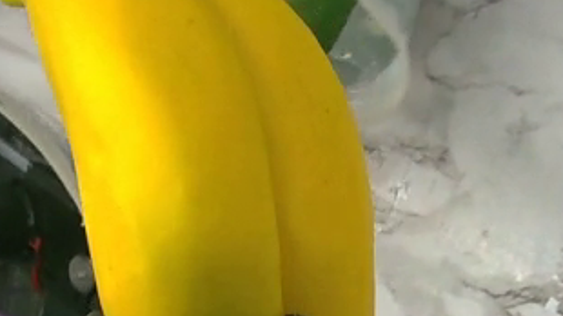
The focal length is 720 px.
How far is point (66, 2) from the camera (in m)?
0.13
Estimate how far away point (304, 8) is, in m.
0.27
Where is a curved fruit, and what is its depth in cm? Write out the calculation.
Pixel: (195, 160)
Edges: (95, 269), (277, 234)
Span in the image = sqrt((277 - 95)**2 + (269 - 234)**2) = 185 px
True span ~ 3.4 cm
Depth = focal length * true span / span in the image = 720 * 3.4 / 185 = 13.2 cm
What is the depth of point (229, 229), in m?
0.12
